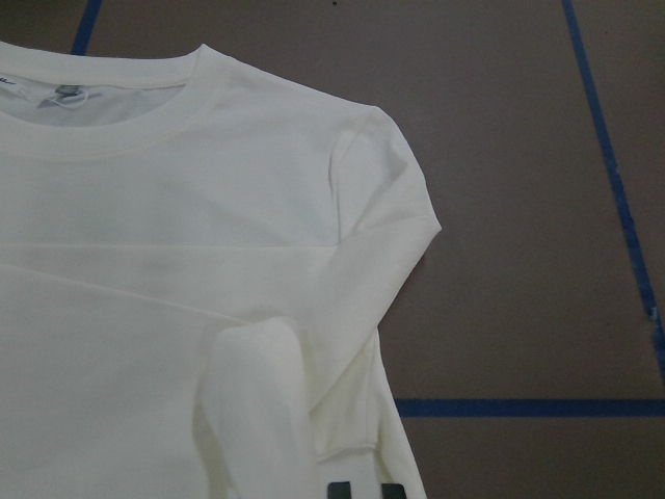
- point (588, 403) z distance from camera (centimetres): 28.5
- point (364, 418) observed depth (centimetres): 26.2
- nearer of point (115, 458) and point (646, 145): point (115, 458)
